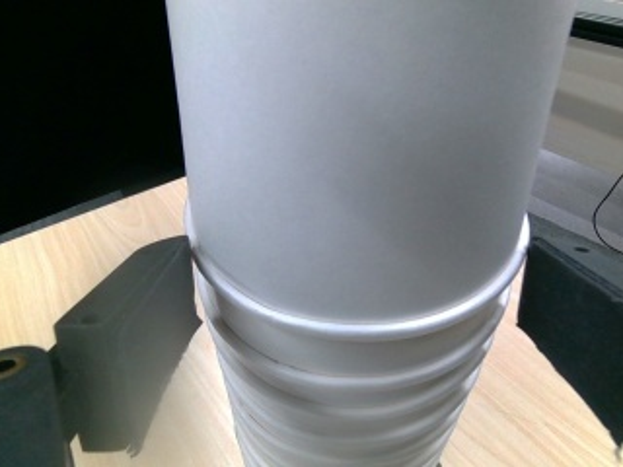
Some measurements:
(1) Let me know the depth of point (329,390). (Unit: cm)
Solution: Around 8 cm.
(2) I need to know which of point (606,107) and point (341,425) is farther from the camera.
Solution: That would be point (606,107).
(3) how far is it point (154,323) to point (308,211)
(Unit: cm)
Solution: About 4 cm apart.
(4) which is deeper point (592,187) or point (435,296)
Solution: Point (592,187) is the farther one.
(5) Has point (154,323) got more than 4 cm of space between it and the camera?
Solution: Yes
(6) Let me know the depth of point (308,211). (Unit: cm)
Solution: About 6 cm from the camera.
